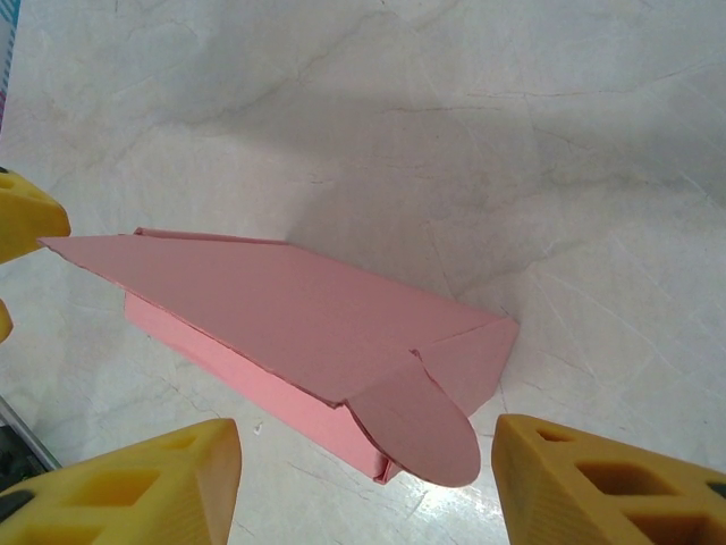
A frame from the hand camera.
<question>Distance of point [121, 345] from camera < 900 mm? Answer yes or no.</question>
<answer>yes</answer>
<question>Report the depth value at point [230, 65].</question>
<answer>The distance from the camera to point [230, 65] is 325 mm.</answer>
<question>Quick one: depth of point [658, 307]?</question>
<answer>In this image, the depth of point [658, 307] is roughly 181 mm.</answer>
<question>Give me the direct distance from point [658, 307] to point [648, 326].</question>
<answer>The distance of point [658, 307] from point [648, 326] is about 9 mm.</answer>
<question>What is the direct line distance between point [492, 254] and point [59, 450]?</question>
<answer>A straight line from point [492, 254] to point [59, 450] would be 469 mm long.</answer>
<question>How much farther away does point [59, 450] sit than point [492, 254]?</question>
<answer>Along the depth axis, point [59, 450] lies beyond point [492, 254] by 226 mm.</answer>
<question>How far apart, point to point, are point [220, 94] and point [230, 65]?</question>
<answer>The distance of point [220, 94] from point [230, 65] is about 22 mm.</answer>
